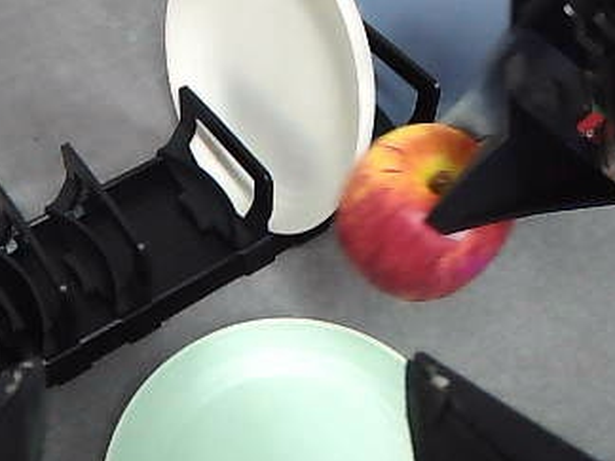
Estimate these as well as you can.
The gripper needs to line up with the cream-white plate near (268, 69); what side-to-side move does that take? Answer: 2.7 cm right
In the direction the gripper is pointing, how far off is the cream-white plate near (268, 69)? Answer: about 43.7 cm
